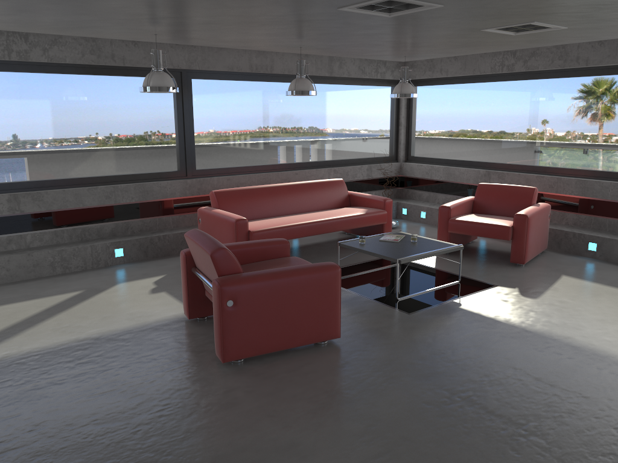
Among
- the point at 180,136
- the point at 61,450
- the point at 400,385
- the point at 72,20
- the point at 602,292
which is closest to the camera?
the point at 61,450

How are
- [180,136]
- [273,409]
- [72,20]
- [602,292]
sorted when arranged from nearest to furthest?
[273,409] < [72,20] < [602,292] < [180,136]

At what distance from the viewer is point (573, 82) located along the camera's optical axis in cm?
747

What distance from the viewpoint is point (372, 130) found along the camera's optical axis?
9639 mm

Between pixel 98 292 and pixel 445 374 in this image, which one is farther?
pixel 98 292

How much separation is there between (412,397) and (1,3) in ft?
13.2

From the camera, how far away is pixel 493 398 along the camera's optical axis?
140 inches

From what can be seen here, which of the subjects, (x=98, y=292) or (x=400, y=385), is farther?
(x=98, y=292)

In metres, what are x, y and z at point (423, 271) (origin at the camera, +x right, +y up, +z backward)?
(1.38, -0.48, -6.43)

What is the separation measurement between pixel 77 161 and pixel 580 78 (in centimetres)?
680

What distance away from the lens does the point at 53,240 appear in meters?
6.58

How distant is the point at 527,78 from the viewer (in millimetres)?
7935

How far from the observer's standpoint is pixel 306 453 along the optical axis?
9.81 ft

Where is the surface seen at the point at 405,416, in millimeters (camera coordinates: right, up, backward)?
(606, -1158, -3350)

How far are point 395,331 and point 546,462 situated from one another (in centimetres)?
189

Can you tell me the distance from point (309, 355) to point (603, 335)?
2.53 meters

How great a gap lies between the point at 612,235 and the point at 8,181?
7.54m

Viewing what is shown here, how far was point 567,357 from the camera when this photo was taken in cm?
415

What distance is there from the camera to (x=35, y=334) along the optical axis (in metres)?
4.62

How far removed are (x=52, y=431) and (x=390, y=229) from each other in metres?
5.48

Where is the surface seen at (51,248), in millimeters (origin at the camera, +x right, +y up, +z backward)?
(-3066, -205, -6376)

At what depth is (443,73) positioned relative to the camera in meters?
8.96
